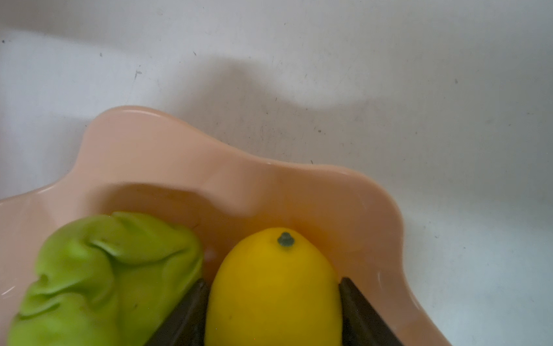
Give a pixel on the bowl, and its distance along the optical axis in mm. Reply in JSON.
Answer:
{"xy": [156, 165], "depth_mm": 95}

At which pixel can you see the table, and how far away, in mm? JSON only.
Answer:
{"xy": [427, 43], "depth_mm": 147}

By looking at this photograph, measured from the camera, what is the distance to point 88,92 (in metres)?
0.144

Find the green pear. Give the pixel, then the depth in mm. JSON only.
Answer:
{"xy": [99, 287], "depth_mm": 72}

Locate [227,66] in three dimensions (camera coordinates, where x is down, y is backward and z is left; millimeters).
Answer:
(-67, -145, 33)

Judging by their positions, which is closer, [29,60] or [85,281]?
[85,281]

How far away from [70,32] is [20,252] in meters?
0.133

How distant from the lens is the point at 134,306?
0.076 meters

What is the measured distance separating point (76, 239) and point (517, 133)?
24.5cm

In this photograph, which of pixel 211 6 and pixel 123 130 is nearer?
pixel 123 130

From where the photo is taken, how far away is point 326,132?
0.479 ft

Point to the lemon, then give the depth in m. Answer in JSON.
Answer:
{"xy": [271, 317], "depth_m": 0.073}

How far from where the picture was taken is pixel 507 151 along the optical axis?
0.147 meters

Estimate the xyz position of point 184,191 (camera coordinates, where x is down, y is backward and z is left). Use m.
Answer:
(0.008, -0.102, 0.043)

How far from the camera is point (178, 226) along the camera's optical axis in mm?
99

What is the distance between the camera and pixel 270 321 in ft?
0.238

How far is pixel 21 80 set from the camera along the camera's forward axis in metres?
0.144

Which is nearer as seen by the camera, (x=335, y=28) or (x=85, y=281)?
(x=85, y=281)

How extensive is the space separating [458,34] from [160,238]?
0.695 feet

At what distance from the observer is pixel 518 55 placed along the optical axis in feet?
0.483

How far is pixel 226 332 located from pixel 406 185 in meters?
0.133
